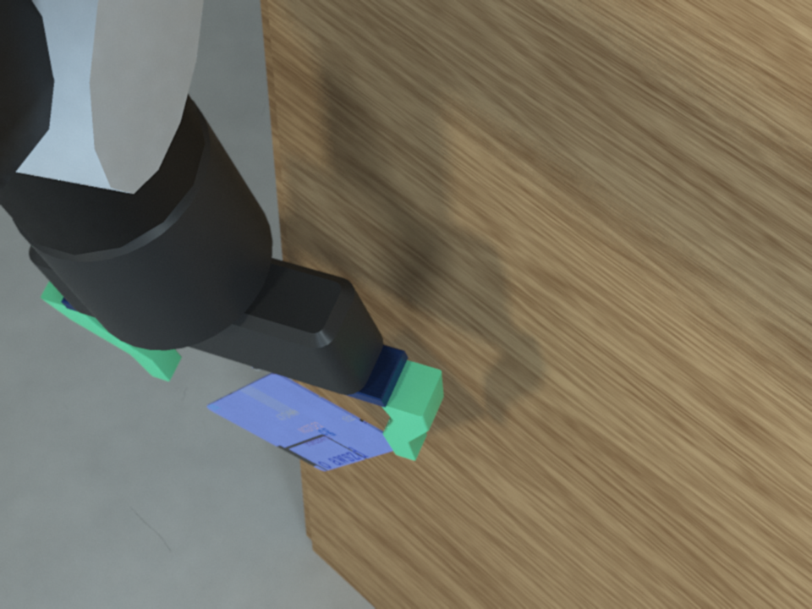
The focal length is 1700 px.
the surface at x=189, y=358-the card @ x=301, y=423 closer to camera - the card @ x=301, y=423
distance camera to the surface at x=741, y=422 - 0.513 meters
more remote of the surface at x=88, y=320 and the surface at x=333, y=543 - the surface at x=333, y=543
